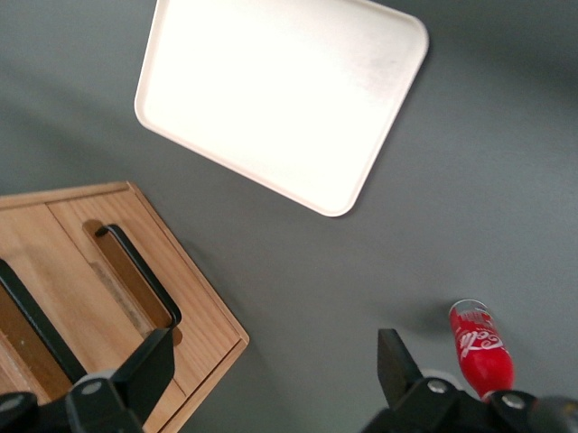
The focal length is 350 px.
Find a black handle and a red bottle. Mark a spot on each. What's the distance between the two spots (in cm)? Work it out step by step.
Black handle: pixel (113, 229), depth ≈ 46.5 cm
Red bottle: pixel (486, 364), depth ≈ 34.7 cm
Gap in the image plane ≈ 45.6 cm
Depth gap = 46.5 − 34.7 = 11.8 cm
Straight-line distance = √(gap in the image plane² + depth gap²) = √(45.6² + 11.8²) = 47.1 cm
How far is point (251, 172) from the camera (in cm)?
52.2
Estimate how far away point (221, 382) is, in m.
0.64
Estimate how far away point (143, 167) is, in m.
0.58
